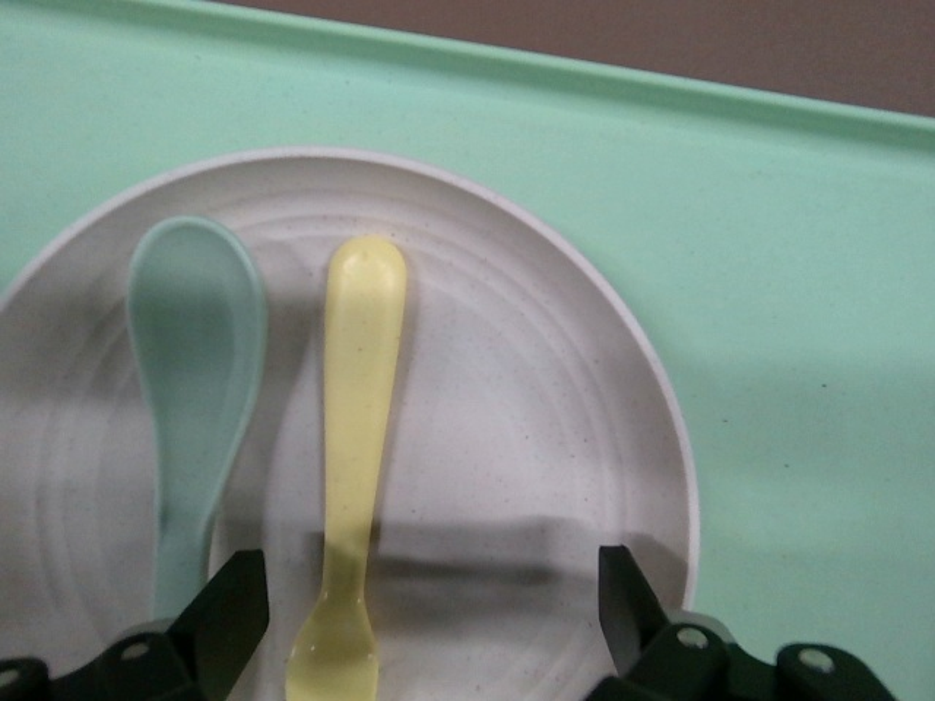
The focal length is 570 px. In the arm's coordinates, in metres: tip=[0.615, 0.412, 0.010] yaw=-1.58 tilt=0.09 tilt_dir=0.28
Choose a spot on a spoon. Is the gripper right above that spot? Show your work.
Spoon: at (192, 367)
Spot straight below the gripper: (434, 556)
Offset right in the picture ~ -0.062 m
Offset up in the picture ~ 0.056 m
Picture right, in the arm's axes = (cos(yaw), sin(yaw)) = (cos(-1.58), sin(-1.58)) = (-0.009, -1.000)
Picture up, in the arm's axes = (-sin(yaw), cos(yaw)) = (1.000, -0.009)
Move = offset right * picture right + offset up * picture up = -0.062 * (-0.009, -1.000) + 0.056 * (1.000, -0.009) = (0.057, 0.061) m
New position = tip + move = (0.615, 0.412) + (0.057, 0.061) = (0.672, 0.473) m
Distance to move = sqrt(0.057**2 + 0.061**2) = 0.083 m
Lined up (within 0.02 m)? 0.083 >= 0.02, so no
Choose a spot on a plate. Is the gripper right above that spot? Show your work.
Plate: at (526, 438)
Spot straight below the gripper: (434, 556)
Offset right in the picture ~ 0.028 m
Offset up in the picture ~ 0.033 m
Picture right, in the arm's axes = (cos(yaw), sin(yaw)) = (cos(-1.58), sin(-1.58)) = (-0.009, -1.000)
Picture up, in the arm's axes = (-sin(yaw), cos(yaw)) = (1.000, -0.009)
Move = offset right * picture right + offset up * picture up = 0.028 * (-0.009, -1.000) + 0.033 * (1.000, -0.009) = (0.033, -0.028) m
New position = tip + move = (0.615, 0.412) + (0.033, -0.028) = (0.648, 0.384) m
Distance to move = sqrt(0.033**2 + (-0.028)**2) = 0.043 m
Lined up (within 0.02 m)? 0.043 >= 0.02, so no
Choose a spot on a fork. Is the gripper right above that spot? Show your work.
Fork: at (360, 438)
Spot straight below the gripper: (434, 556)
Offset right in the picture ~ -0.018 m
Offset up in the picture ~ 0.037 m
Picture right, in the arm's axes = (cos(yaw), sin(yaw)) = (cos(-1.58), sin(-1.58)) = (-0.009, -1.000)
Picture up, in the arm's axes = (-sin(yaw), cos(yaw)) = (1.000, -0.009)
Move = offset right * picture right + offset up * picture up = -0.018 * (-0.009, -1.000) + 0.037 * (1.000, -0.009) = (0.037, 0.018) m
New position = tip + move = (0.615, 0.412) + (0.037, 0.018) = (0.652, 0.430) m
Distance to move = sqrt(0.037**2 + 0.018**2) = 0.041 m
Lined up (within 0.02 m)? 0.041 >= 0.02, so no
